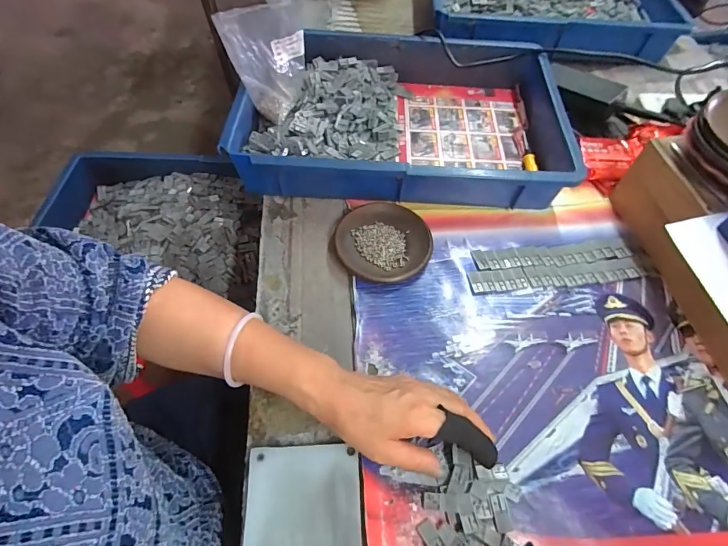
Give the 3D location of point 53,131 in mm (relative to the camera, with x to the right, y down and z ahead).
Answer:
(-1211, -556, 1617)

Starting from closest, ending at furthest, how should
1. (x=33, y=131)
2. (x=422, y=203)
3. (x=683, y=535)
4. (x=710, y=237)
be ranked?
1. (x=683, y=535)
2. (x=710, y=237)
3. (x=422, y=203)
4. (x=33, y=131)

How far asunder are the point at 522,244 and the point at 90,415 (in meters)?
0.46

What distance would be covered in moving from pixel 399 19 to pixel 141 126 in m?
1.27

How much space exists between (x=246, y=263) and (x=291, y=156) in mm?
222

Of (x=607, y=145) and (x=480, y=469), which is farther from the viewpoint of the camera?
(x=607, y=145)

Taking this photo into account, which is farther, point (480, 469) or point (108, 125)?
point (108, 125)

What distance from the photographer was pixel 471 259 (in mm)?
489

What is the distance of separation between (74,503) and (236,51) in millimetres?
480

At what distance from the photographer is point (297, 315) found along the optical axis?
17.58 inches

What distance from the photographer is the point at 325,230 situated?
1.656 feet

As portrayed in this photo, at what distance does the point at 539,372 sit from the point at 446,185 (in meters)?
0.24

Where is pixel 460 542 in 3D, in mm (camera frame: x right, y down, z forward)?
(79, 217, 333)

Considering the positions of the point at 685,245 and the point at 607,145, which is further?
the point at 607,145

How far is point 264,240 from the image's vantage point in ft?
1.63

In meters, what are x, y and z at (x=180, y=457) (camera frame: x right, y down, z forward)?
(-0.187, 0.188, 0.430)

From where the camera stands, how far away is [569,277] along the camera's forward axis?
1.554ft

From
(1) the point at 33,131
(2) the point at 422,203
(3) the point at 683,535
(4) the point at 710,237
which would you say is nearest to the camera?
(3) the point at 683,535

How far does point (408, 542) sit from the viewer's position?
1.113 ft

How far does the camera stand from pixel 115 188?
0.75 metres

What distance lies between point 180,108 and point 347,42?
4.439 ft

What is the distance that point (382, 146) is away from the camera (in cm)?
57.8

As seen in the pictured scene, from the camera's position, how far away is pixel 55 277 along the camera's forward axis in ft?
0.94
